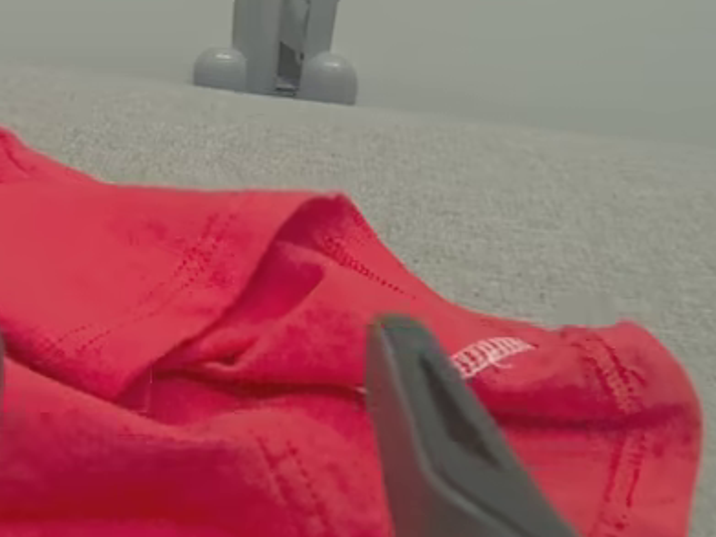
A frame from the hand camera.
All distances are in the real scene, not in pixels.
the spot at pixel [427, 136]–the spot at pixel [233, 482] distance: 8.1 inches
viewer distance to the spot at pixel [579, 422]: 8.4 inches
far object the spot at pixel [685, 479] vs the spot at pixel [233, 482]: the spot at pixel [685, 479]
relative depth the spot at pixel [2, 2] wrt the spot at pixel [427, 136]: 9.4 inches
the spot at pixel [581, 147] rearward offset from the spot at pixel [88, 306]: 6.5 inches
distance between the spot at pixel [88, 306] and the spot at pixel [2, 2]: 18.7 inches
